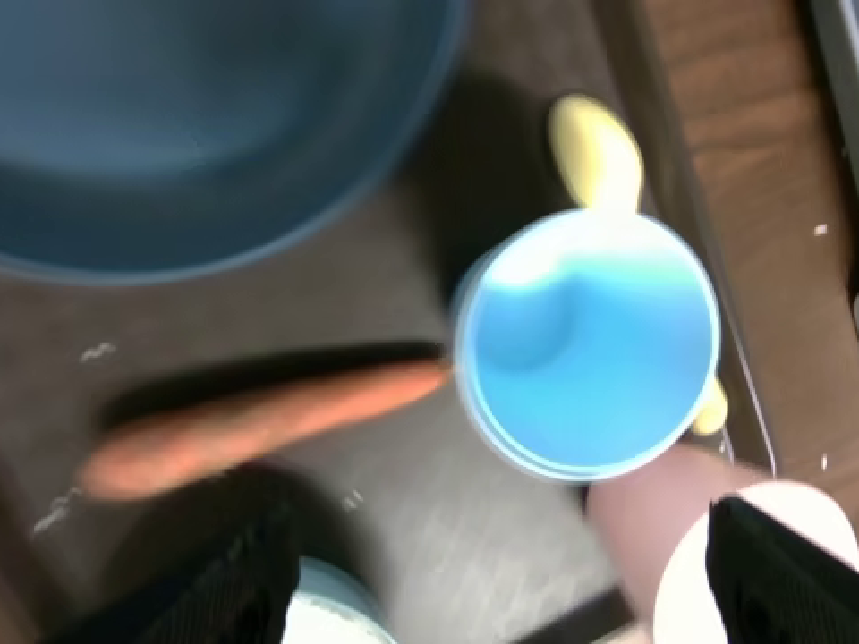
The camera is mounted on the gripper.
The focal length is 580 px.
In the robot's view, is the cup at (586, 340) wider than 5 inches? Yes or no?

no

Tell me: right or left, which way does the cup at (586, 340) have to move to be centred across the width of the photo?

left

Hey, how would you shift the cup at (586, 340) so it ends up where the dark brown serving tray at (462, 535) is? Use the camera's left/right, up/down and forward/back. (Unit: inches)

left: 2, down: 3, forward: 1

